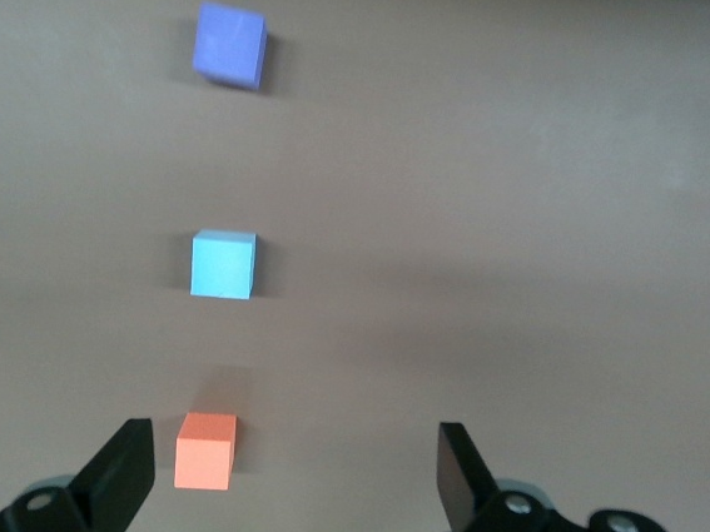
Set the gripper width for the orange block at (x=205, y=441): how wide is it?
About 2.5 inches.
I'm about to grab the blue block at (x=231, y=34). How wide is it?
About 2.5 inches.
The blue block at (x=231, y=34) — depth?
About 18.0 inches.
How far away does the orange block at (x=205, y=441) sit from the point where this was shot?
About 21.5 inches.
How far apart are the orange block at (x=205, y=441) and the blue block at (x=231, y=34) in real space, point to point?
About 17.0 inches.
